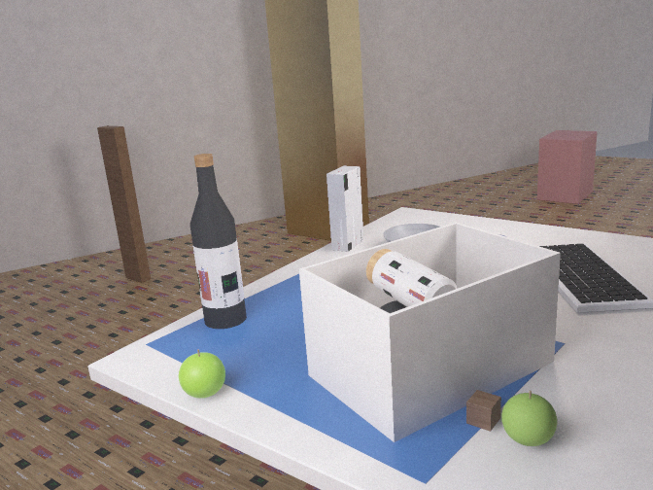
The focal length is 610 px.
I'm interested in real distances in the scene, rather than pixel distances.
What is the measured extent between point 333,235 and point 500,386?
25.56 inches

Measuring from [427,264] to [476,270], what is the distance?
0.080m

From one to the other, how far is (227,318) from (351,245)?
1.426 ft

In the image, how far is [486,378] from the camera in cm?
82.0

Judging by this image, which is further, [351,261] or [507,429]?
[351,261]

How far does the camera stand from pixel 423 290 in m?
0.786

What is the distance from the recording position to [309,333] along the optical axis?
2.873 feet

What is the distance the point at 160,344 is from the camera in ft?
3.404

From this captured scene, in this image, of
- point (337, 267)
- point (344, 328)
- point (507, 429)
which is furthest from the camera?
point (337, 267)

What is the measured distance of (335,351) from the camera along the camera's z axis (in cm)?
82.2

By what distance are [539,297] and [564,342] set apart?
15.4 cm

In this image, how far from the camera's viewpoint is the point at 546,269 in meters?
0.836

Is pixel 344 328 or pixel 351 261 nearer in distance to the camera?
pixel 344 328

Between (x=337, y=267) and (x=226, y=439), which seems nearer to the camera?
(x=226, y=439)

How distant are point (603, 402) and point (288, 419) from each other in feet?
1.355

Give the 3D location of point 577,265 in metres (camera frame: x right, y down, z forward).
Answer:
(0.488, 0.041, 1.192)

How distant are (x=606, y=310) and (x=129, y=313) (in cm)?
216.1

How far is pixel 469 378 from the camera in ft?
2.628

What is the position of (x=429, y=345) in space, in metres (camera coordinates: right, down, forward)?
(0.125, 0.122, 0.744)

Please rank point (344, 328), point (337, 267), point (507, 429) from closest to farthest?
point (507, 429) < point (344, 328) < point (337, 267)

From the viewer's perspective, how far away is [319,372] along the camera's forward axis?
0.879 metres

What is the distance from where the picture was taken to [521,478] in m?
0.677

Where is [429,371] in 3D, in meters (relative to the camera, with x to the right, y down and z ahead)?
(0.126, 0.156, 0.754)
